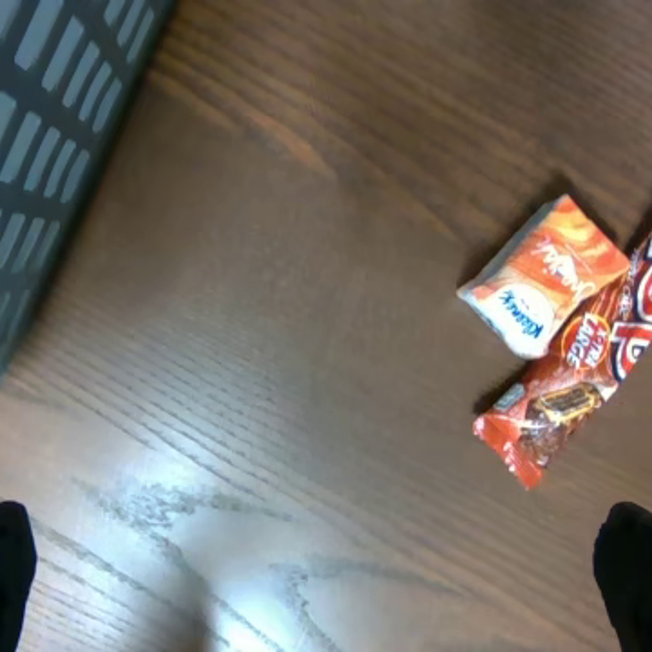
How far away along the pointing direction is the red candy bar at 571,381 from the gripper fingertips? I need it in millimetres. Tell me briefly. Approx. 197 mm.
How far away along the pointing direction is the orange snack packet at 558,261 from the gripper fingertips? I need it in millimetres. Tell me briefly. Approx. 212 mm.
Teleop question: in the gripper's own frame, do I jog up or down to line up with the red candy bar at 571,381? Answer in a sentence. In the gripper's frame, the vertical direction toward the red candy bar at 571,381 is down.
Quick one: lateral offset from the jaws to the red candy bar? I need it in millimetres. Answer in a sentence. It comes to 139 mm right.
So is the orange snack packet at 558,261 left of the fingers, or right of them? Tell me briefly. Right, that's it.
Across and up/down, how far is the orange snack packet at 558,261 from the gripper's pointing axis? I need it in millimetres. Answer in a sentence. Move the gripper 126 mm right and 29 mm down.
